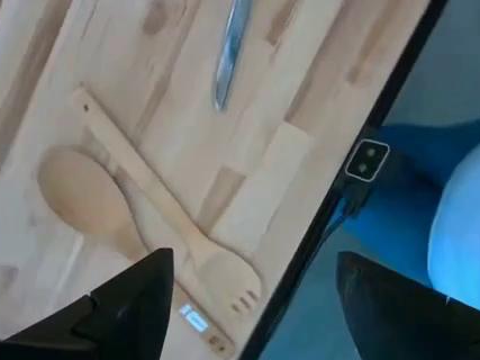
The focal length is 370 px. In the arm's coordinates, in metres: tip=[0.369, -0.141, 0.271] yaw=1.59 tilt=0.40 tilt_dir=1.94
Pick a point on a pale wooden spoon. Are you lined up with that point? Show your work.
Pale wooden spoon: pixel (87, 203)
Spot straight below the gripper: (129, 172)
Gap right in the picture ≈ -0.040 m
Gap up in the picture ≈ -0.026 m
Picture right, in the arm's axes = (cos(yaw), sin(yaw)) = (cos(1.59), sin(1.59)) = (-0.019, 1.000)
Picture up, in the arm's axes = (-sin(yaw), cos(yaw)) = (-1.000, -0.019)
Move = gap right × picture right + gap up × picture up = -0.040 × (-0.019, 1.000) + (-0.026) × (-1.000, -0.019) = (0.027, -0.040) m
New position = tip + move = (0.369, -0.141) + (0.027, -0.040) = (0.396, -0.181) m
Length of the move = √(0.027² + (-0.040)²) = 0.048 m
Lined up (within 0.02 m)? 0.048 ≥ 0.02, so no
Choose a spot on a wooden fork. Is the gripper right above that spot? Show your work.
Wooden fork: pixel (193, 250)
Spot straight below the gripper: (129, 172)
Gap right in the picture ≈ 0.063 m
Gap up in the picture ≈ -0.086 m
Picture right, in the arm's axes = (cos(yaw), sin(yaw)) = (cos(1.59), sin(1.59)) = (-0.019, 1.000)
Picture up, in the arm's axes = (-sin(yaw), cos(yaw)) = (-1.000, -0.019)
Move = gap right × picture right + gap up × picture up = 0.063 × (-0.019, 1.000) + (-0.086) × (-1.000, -0.019) = (0.085, 0.065) m
New position = tip + move = (0.369, -0.141) + (0.085, 0.065) = (0.454, -0.076) m
Length of the move = √(0.085² + 0.065²) = 0.107 m
Lined up (within 0.02 m)? 0.107 ≥ 0.02, so no
